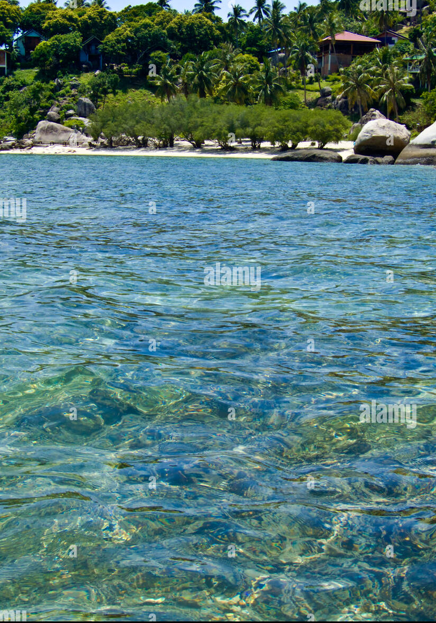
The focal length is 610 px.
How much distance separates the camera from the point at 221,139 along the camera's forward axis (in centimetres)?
5479

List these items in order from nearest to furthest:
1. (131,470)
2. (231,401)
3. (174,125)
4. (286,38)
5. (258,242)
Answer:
(131,470) → (231,401) → (258,242) → (174,125) → (286,38)

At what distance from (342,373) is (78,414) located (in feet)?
7.72

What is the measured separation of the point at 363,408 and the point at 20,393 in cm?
283

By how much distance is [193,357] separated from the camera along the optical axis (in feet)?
19.4

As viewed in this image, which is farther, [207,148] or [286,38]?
[286,38]

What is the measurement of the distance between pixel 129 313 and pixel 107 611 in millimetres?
4841

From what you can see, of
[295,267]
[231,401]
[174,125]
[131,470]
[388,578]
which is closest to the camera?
[388,578]

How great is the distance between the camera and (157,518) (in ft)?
11.3

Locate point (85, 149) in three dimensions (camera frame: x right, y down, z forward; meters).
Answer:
(-13.49, -16.55, 61.86)

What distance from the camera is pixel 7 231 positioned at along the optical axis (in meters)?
13.8

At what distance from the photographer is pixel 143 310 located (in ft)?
24.7

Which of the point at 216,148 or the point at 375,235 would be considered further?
the point at 216,148

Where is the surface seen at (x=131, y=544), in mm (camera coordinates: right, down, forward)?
(-459, 1236, 3253)

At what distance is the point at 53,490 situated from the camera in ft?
12.2

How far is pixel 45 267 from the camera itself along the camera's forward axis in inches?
393

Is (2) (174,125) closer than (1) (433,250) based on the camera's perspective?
No

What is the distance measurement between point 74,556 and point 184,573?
1.93 ft

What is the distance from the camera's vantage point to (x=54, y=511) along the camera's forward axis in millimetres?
3505

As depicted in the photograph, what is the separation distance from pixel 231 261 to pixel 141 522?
24.4 ft

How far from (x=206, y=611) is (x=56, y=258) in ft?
28.6

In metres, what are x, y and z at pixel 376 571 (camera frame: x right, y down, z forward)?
(0.79, 1.29, 3.02)

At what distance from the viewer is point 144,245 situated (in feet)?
39.6
